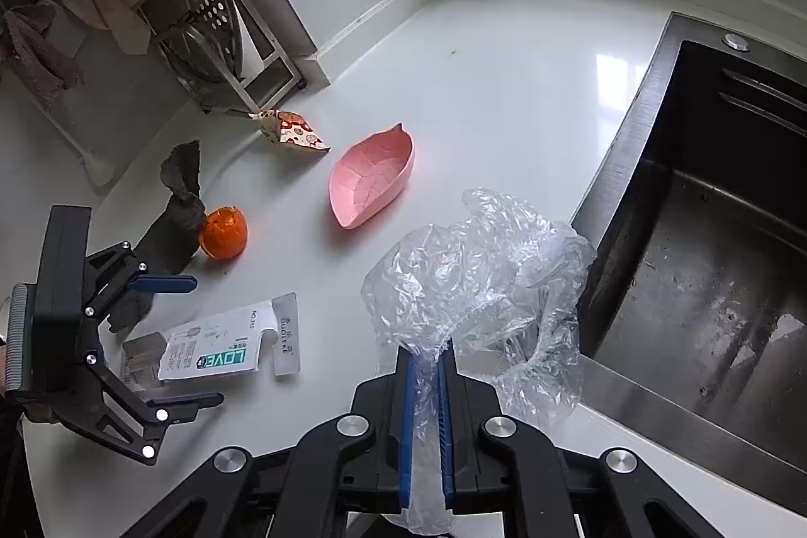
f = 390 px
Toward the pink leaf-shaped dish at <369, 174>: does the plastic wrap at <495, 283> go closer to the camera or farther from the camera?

Farther

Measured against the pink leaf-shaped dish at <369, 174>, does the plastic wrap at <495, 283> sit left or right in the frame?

Right

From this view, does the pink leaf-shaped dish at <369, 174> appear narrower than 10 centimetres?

Yes

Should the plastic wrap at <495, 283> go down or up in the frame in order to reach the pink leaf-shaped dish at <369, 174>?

Up

